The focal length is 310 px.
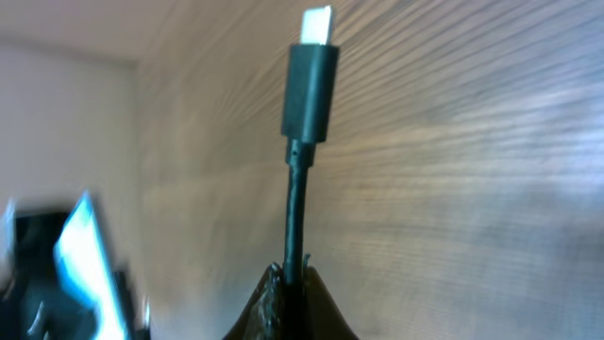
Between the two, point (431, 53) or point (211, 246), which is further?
point (211, 246)

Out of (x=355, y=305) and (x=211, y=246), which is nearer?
(x=355, y=305)

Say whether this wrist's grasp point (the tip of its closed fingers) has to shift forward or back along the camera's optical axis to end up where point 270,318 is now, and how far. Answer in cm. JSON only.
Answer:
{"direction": "back", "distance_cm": 3.3}

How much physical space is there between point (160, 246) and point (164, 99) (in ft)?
1.152

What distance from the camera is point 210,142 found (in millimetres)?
502

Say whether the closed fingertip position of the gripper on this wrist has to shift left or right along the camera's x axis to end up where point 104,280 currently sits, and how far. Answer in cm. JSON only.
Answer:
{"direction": "left", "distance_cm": 12.1}

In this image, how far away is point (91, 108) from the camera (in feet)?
2.829

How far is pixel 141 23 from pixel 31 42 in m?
0.320

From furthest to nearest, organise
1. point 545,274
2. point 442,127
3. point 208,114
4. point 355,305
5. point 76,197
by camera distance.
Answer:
point 76,197 → point 208,114 → point 355,305 → point 442,127 → point 545,274

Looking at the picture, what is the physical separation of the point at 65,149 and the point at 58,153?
0.018m

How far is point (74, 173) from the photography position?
81.6 cm

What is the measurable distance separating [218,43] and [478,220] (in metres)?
0.433

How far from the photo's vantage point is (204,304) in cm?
54.7

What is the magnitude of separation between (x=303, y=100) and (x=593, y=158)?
16.6 centimetres

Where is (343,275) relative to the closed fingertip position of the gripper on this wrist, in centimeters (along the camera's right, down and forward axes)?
(4.2, 6.5, 19.1)

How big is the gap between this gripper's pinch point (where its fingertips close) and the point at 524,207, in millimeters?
155

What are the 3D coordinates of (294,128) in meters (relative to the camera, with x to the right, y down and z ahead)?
(-0.001, -0.010, 0.081)

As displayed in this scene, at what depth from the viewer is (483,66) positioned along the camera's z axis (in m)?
0.190

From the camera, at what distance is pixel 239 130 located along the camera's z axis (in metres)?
0.429

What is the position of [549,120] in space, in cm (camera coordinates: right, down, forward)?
(13.7, -2.6, 16.6)

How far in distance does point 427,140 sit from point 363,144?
58mm

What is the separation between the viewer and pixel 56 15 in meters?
0.659

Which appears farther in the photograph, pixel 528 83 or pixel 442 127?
pixel 442 127

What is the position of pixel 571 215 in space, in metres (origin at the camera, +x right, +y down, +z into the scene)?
(0.144, 0.025, 0.161)

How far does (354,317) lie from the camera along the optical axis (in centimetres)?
27.7

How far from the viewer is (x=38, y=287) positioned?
0.207 m

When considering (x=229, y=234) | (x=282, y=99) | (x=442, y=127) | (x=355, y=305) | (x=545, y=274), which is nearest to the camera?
(x=545, y=274)
